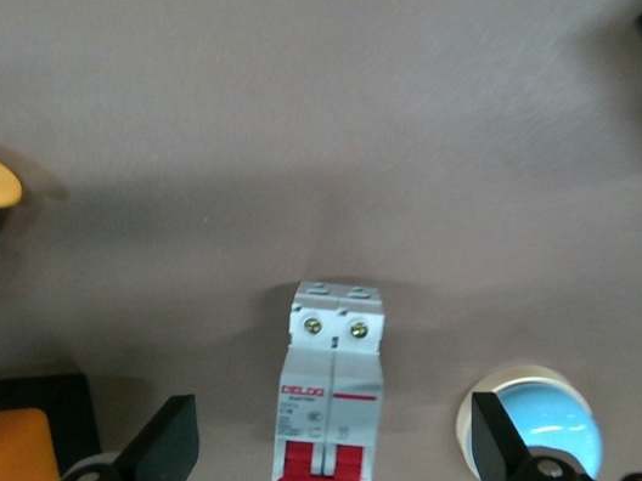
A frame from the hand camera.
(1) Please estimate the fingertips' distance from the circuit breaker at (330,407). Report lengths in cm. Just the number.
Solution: 0.2
